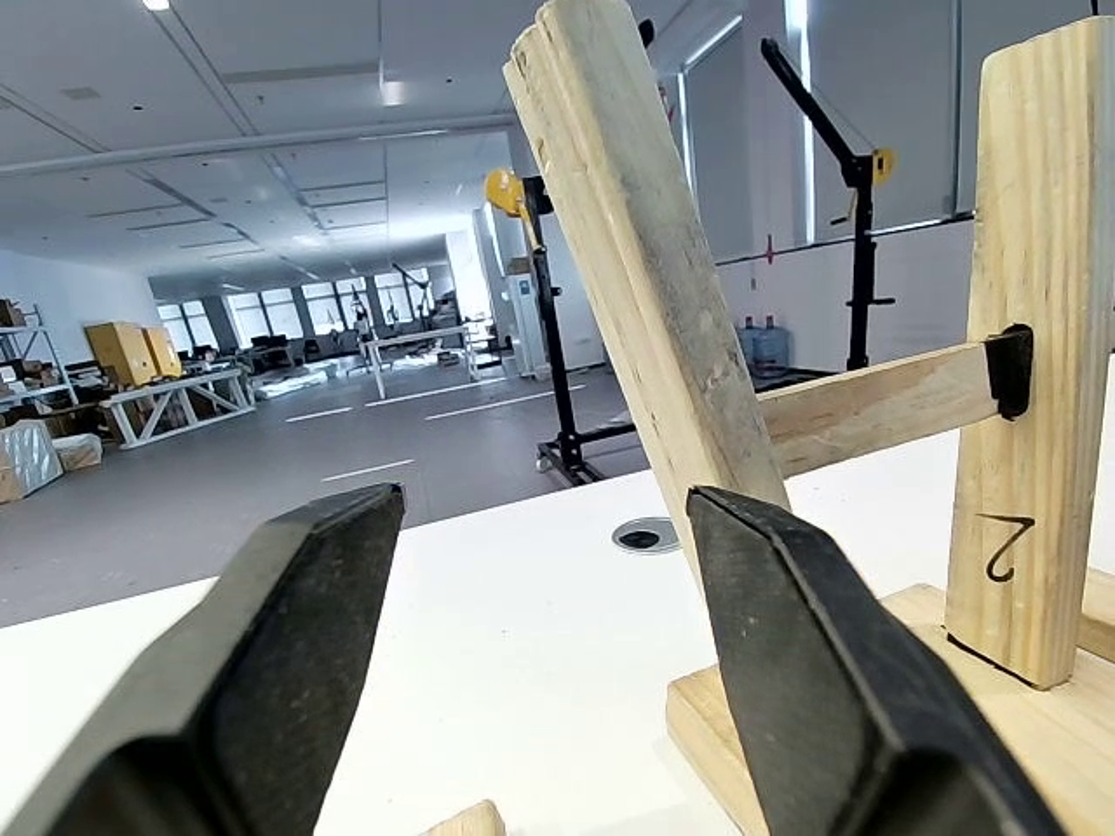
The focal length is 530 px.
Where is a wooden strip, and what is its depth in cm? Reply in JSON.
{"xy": [579, 74], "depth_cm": 10.8}
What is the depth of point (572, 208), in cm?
13.0
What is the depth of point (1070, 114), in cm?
15.6
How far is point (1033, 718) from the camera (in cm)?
16.9
